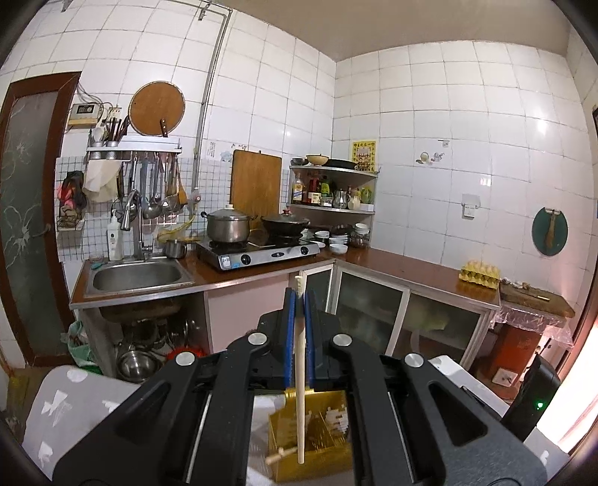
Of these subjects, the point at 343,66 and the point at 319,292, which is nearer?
the point at 319,292

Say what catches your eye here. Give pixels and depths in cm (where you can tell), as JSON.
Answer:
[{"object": "corner shelf", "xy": [332, 186], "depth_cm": 200.5}, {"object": "dark-framed door", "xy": [27, 209]}, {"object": "steel sink", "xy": [136, 279], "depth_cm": 85.6}, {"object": "L-shaped brown counter", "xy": [404, 265], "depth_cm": 147.0}]

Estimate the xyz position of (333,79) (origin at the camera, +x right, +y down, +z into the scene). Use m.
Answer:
(0.372, -1.697, 2.038)

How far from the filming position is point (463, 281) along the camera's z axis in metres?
1.163

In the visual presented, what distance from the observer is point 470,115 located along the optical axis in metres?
1.200

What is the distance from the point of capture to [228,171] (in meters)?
1.508

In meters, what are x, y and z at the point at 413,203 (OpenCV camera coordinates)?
(0.909, -0.278, 1.666)

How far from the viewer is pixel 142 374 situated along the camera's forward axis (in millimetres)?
842

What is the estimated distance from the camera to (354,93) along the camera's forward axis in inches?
75.66

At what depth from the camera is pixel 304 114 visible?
1.871m

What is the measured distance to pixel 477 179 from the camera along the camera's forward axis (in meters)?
1.261

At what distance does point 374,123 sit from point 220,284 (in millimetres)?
1826

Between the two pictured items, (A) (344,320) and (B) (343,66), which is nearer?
(A) (344,320)

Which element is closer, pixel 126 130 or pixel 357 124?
pixel 126 130

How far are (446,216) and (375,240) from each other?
66.8 centimetres

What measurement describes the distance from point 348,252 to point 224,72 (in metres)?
1.654

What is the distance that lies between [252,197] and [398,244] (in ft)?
4.006

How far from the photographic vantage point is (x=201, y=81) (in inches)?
46.74
